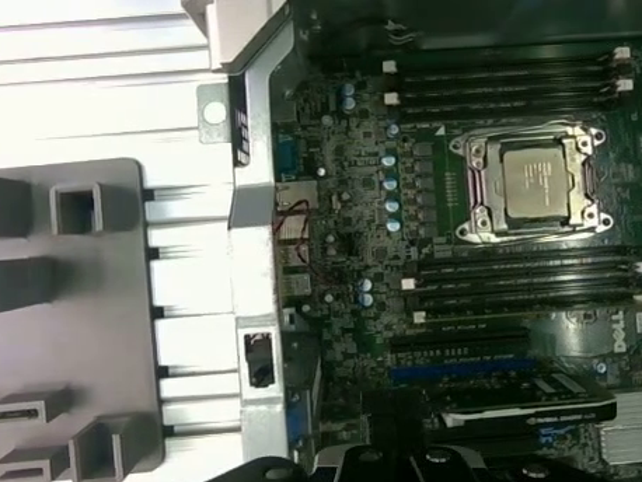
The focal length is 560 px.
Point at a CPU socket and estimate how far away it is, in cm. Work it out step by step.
Pixel: (530, 174)
Endpoints: (469, 188), (593, 177)
Size in the image = √((593 − 469)² + (188 − 177)²) = 124 px
Physical size ≈ 8.1 cm
Depth = focal length × physical size ÷ size in the image = 560 × 8.1 ÷ 124 = 36.6 cm
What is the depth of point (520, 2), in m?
0.29
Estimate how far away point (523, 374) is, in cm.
32.9
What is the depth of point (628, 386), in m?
0.36
